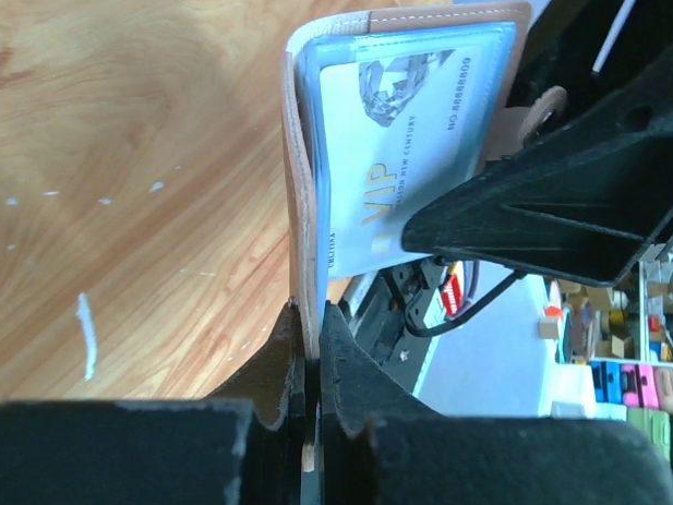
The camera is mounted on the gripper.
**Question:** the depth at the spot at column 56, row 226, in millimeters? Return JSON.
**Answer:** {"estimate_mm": 172}

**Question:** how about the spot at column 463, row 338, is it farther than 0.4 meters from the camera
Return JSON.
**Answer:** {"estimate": true}

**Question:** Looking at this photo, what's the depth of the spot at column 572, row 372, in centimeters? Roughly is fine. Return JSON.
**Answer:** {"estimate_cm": 370}

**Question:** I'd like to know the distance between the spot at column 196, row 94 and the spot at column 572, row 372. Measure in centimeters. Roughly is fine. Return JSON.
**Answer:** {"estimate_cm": 408}

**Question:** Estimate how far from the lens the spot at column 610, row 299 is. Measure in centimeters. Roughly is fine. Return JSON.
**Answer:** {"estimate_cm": 413}

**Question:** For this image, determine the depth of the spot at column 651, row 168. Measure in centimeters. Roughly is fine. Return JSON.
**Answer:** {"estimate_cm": 14}

